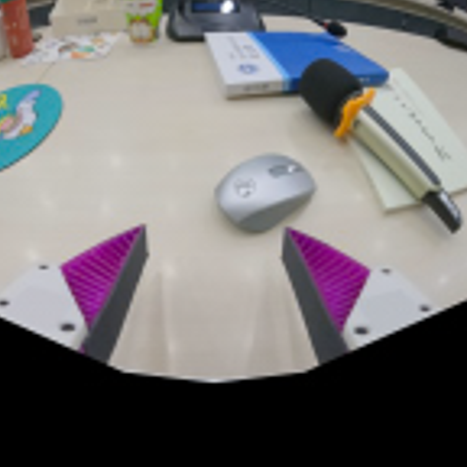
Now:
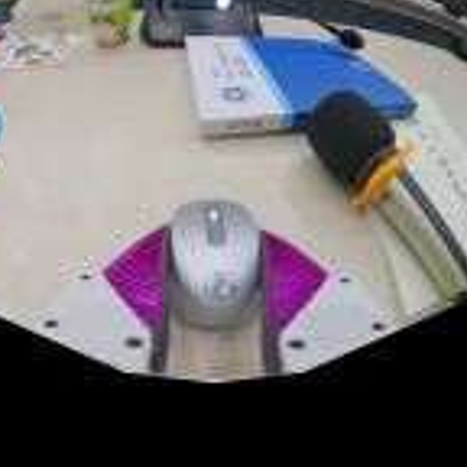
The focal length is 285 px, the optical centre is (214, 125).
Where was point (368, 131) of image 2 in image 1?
[340, 81]
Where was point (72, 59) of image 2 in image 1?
[113, 53]
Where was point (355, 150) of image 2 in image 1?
[331, 94]
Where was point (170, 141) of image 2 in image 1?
[203, 101]
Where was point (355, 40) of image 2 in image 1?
[339, 30]
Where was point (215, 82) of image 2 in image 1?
[232, 61]
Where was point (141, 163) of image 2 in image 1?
[184, 115]
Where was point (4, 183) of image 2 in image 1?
[76, 135]
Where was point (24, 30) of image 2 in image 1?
[62, 32]
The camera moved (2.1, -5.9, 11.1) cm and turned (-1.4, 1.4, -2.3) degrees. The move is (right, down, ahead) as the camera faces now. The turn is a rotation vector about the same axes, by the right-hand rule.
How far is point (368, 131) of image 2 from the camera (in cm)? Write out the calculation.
Same point in image 1: (340, 81)
Lens distortion: too large to triangulate
Depth by eye: about 20.4 cm
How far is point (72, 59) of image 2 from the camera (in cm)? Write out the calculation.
Same point in image 1: (113, 53)
Lens distortion: too large to triangulate
Depth by eye: about 40.0 cm
